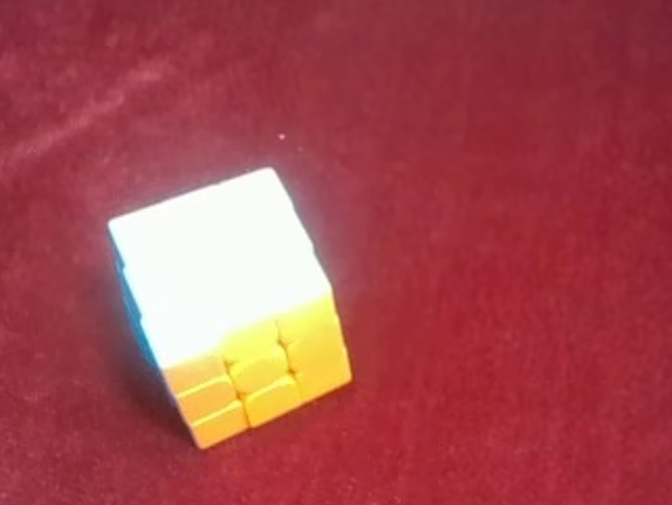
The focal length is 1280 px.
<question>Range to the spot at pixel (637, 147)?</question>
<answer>48.3 centimeters</answer>
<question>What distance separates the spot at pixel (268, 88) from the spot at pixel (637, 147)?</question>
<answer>14.3 centimeters</answer>
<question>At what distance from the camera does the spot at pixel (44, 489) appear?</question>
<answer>40.4 centimeters</answer>
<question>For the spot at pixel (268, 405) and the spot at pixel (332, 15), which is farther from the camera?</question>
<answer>The spot at pixel (332, 15)</answer>
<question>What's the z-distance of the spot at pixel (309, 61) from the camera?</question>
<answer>51.9 centimeters</answer>
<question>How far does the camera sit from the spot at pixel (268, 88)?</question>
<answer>51.1 centimeters</answer>
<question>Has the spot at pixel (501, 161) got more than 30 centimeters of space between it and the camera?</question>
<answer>Yes</answer>
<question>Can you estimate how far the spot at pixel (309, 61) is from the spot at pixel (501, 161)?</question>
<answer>9.1 centimeters</answer>
